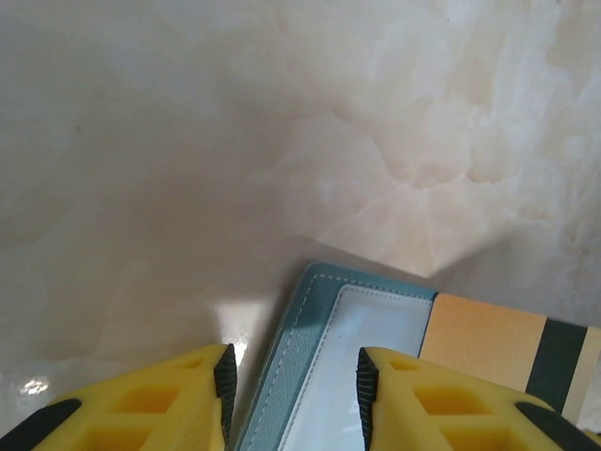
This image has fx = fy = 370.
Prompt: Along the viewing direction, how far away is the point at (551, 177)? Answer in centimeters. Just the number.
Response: 14.6

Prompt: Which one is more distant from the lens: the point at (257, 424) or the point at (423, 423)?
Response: point at (257, 424)

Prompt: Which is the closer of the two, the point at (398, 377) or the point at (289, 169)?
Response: point at (398, 377)

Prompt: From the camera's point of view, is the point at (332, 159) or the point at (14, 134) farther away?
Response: point at (332, 159)

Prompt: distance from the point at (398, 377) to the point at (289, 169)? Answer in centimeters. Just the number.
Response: 5.3

